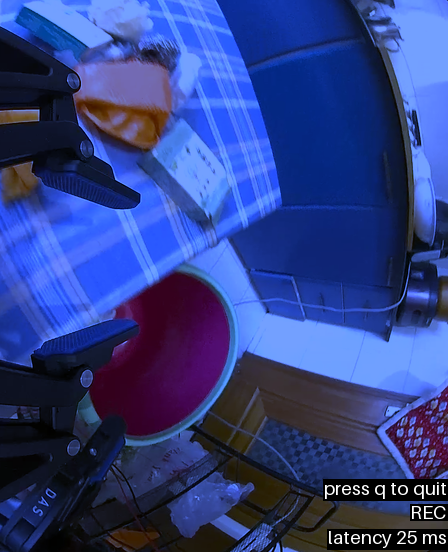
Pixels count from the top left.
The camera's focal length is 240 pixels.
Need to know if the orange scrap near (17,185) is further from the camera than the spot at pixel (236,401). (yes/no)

No

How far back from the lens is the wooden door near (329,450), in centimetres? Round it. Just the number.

80

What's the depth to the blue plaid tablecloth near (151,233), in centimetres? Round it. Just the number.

21

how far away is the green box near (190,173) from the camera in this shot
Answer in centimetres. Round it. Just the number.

20

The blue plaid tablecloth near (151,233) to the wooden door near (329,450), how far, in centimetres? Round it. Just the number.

113

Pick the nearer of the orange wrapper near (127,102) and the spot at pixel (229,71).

orange wrapper near (127,102)

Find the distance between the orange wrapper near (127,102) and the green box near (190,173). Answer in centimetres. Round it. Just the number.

9

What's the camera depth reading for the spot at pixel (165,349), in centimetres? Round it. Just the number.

42

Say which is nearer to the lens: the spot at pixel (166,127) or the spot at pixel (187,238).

spot at pixel (166,127)

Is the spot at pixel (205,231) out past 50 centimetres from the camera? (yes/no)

No

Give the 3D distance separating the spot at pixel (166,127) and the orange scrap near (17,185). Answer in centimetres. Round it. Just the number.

14

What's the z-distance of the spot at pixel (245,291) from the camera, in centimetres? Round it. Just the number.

130

